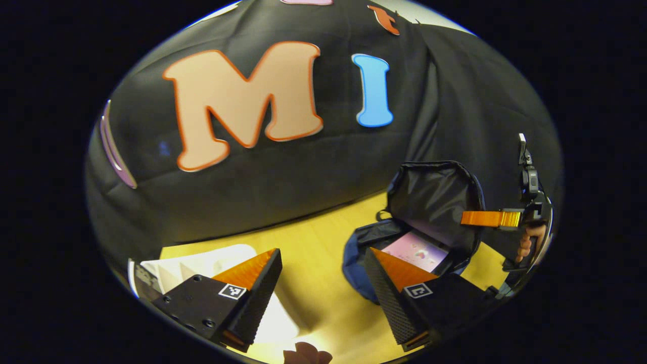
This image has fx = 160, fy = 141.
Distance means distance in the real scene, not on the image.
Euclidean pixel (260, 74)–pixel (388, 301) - 38 centimeters
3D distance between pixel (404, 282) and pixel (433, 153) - 51 centimeters
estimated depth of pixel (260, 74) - 22 centimeters
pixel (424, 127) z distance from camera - 39 centimeters
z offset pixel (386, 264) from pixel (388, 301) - 4 centimeters
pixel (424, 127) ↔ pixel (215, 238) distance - 78 centimeters
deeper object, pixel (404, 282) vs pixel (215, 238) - Pixel (215, 238)
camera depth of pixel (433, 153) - 43 centimeters
